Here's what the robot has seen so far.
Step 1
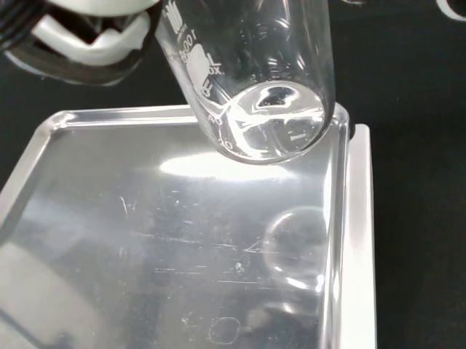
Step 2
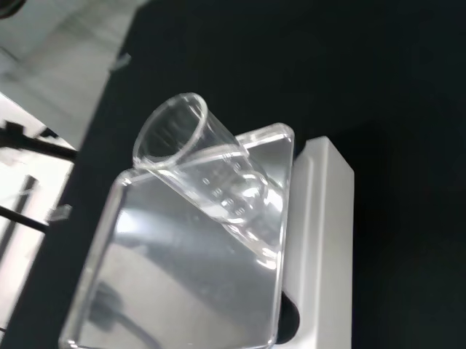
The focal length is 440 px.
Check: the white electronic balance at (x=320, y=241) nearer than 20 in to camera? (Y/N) Y.
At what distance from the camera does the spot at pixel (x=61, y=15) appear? 42.2 in.
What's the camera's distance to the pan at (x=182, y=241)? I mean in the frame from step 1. 8.3 in.
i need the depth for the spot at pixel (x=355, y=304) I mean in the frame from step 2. 12.2 in.
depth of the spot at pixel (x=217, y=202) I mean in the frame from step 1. 8.6 in.
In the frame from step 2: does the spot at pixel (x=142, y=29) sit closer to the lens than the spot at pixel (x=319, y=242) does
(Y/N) N.
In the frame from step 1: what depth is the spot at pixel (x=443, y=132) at 9.2 in.
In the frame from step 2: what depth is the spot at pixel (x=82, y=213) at 23.1 in.
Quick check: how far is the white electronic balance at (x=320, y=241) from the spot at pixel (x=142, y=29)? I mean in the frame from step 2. 24.7 in.
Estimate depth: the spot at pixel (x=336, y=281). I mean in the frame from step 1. 7.2 in.
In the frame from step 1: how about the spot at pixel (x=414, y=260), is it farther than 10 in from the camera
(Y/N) N.
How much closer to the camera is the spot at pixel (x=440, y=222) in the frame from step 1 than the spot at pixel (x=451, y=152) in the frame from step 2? 4.6 in.
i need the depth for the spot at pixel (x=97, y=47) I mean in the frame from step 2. 45.0 in.
